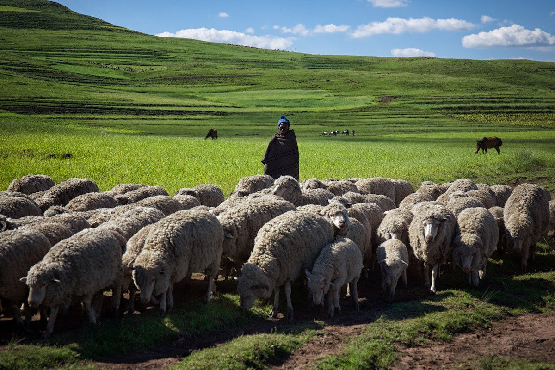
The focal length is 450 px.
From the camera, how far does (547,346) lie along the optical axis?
255 inches

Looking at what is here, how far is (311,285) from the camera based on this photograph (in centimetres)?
741

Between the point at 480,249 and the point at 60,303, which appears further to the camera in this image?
the point at 480,249

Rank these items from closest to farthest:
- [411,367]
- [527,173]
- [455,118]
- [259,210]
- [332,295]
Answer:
1. [411,367]
2. [332,295]
3. [259,210]
4. [527,173]
5. [455,118]

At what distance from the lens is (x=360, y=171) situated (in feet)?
72.0

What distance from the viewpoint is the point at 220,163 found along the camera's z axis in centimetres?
2408

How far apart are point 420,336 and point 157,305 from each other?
4358 mm

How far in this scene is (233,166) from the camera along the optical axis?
22641 mm

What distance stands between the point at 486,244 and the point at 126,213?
7514 millimetres

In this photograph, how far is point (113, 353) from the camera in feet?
19.5

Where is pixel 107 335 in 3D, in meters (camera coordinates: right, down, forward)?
(-2.39, 2.10, 6.26)

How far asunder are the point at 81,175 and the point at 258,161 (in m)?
10.4

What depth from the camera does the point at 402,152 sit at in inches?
1270

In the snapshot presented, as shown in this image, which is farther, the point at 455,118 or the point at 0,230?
the point at 455,118

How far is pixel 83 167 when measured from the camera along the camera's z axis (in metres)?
19.6

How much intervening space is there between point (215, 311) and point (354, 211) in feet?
14.4

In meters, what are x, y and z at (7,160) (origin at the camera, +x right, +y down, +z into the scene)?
(-12.22, -1.10, 20.23)

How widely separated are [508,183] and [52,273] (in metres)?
21.6

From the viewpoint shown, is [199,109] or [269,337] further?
[199,109]

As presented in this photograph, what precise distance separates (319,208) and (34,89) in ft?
255

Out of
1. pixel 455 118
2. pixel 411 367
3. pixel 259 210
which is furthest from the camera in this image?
pixel 455 118

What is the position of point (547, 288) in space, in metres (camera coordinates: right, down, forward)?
(5.41, 2.07, 8.95)

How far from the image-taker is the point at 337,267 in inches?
298
